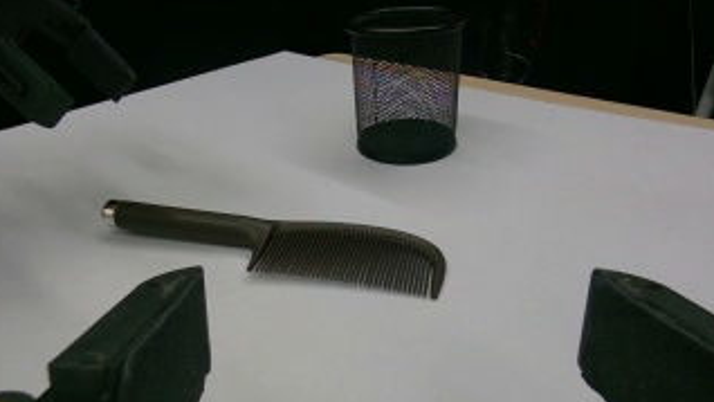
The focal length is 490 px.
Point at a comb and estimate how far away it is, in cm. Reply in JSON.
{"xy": [293, 239], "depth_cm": 28.8}
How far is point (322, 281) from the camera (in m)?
0.268
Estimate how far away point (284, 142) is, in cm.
43.0
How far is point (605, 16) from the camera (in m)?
1.706
